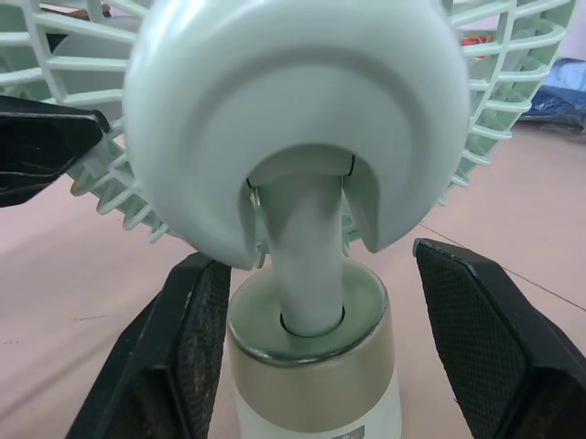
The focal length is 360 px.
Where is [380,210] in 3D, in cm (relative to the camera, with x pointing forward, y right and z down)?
(6.8, 1.6, -0.2)

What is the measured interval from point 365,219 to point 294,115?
3.1 cm

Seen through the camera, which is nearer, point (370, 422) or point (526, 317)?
point (526, 317)

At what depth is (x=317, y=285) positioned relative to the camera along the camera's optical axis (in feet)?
0.33

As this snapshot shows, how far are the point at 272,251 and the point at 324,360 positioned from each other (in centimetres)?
3.8

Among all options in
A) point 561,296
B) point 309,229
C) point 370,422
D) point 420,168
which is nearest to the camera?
point 420,168

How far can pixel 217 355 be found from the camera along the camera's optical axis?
82 mm

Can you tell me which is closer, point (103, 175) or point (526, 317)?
point (526, 317)

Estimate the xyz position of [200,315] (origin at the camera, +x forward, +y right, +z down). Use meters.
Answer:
(0.067, -0.018, 0.018)

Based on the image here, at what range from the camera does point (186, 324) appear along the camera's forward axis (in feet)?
0.20

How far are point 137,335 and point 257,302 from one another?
0.07 metres

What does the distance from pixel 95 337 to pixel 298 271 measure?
0.722 feet

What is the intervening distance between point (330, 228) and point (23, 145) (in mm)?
73

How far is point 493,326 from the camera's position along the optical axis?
0.06 m

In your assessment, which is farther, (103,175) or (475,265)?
(103,175)

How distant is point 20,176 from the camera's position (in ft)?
0.28

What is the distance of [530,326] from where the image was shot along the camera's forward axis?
60 mm

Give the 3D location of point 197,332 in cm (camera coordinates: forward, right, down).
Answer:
(6.5, -1.8, 2.1)

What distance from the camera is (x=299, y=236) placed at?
84 mm

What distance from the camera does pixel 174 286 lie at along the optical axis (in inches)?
2.72

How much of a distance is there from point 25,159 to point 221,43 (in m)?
0.06

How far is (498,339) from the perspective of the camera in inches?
2.44

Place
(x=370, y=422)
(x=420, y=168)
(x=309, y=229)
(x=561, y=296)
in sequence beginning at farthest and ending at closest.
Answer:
(x=561, y=296) → (x=370, y=422) → (x=309, y=229) → (x=420, y=168)
